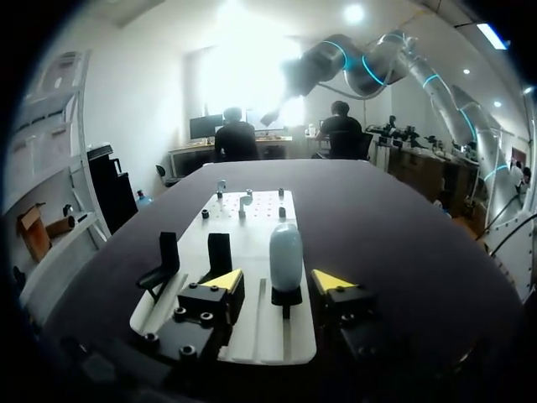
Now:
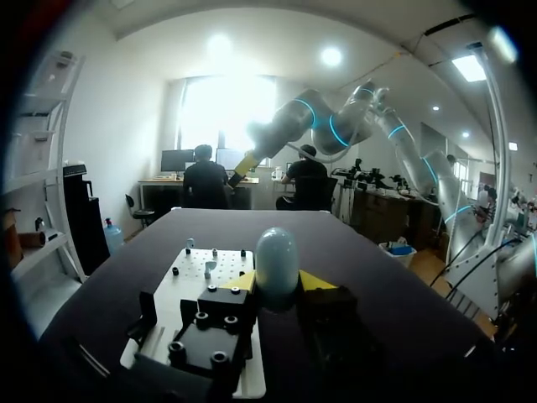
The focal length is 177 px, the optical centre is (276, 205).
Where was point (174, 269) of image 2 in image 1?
[204, 211]
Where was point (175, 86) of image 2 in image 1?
[194, 56]
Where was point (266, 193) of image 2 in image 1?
[300, 150]
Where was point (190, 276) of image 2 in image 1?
[222, 217]
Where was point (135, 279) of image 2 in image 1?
[160, 228]
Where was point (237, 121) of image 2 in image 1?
[263, 82]
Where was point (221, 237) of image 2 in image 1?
[256, 182]
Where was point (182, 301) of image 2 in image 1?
[207, 235]
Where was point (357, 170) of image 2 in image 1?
[392, 126]
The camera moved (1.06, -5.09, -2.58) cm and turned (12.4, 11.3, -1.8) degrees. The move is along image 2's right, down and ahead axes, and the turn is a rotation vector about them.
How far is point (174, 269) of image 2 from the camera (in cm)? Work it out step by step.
Match in image 1: (204, 211)
Lens distortion: too large to triangulate
Estimated depth ≈ 25.8 cm
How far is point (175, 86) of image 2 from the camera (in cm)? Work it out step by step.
Match in image 1: (194, 56)
Lens distortion: too large to triangulate
Estimated depth ≈ 213.9 cm
